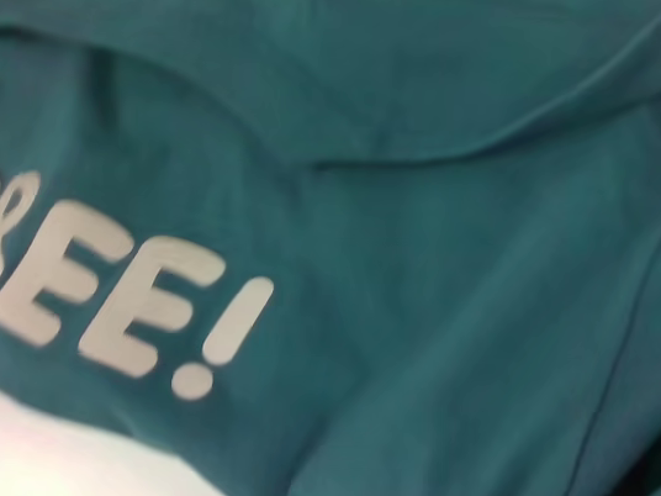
<question>In this picture, how far from the camera is the spot at (633, 174)?</question>
<answer>~0.237 m</answer>
<question>How far is the spot at (94, 450) from me, looking through this camera?</question>
<answer>~0.265 m</answer>
<question>What's the camera depth reading for the spot at (418, 42)?</question>
<answer>~0.270 m</answer>
<question>How far is it from the spot at (615, 101) over to the spot at (94, 450)?</question>
<answer>~0.214 m</answer>
<question>dist the spot at (464, 62) to the spot at (633, 174)?</question>
<answer>~0.070 m</answer>
<question>How far is it from the spot at (646, 158) over to the spot at (418, 42)?</question>
<answer>~0.089 m</answer>
